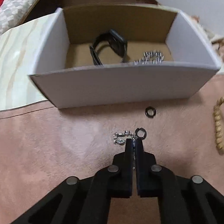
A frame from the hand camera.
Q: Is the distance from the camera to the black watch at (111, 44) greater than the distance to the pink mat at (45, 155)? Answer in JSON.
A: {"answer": true}
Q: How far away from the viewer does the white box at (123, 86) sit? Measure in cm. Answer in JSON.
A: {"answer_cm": 11.8}
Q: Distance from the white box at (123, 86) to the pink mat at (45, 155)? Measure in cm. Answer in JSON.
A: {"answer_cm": 11.4}
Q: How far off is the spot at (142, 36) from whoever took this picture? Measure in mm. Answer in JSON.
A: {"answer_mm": 187}
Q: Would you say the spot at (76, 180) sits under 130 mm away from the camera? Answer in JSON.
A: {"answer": true}
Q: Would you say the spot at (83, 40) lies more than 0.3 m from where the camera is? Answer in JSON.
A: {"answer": false}
